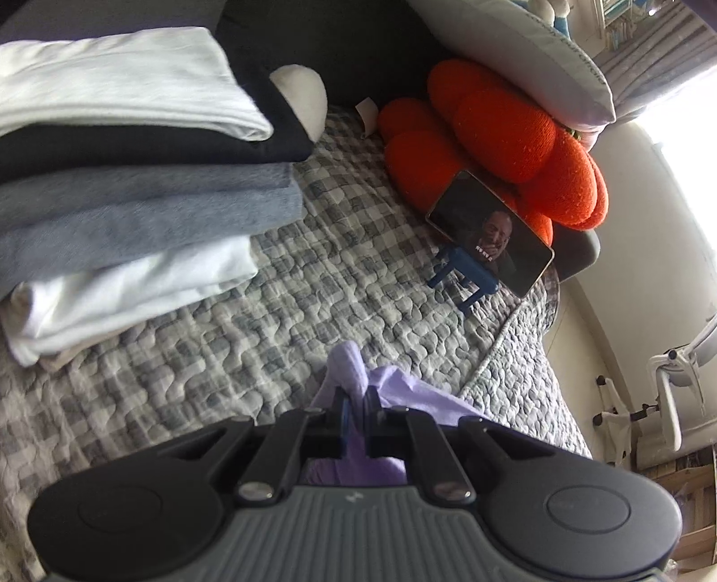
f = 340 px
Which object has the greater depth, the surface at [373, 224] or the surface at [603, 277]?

the surface at [603, 277]

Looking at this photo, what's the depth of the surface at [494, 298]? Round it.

45 cm

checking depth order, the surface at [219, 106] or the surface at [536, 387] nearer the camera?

the surface at [219, 106]

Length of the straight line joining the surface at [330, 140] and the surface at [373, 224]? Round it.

15 cm

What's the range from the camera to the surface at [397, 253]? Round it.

38 cm

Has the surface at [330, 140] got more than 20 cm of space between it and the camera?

yes

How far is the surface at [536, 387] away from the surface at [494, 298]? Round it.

14 cm

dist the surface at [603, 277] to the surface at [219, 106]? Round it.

228 cm

